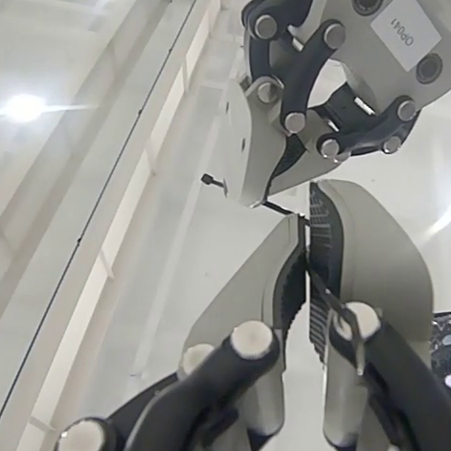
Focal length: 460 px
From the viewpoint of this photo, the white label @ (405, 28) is 6.7 inches away.
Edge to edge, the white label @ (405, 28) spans 0.7 inches.
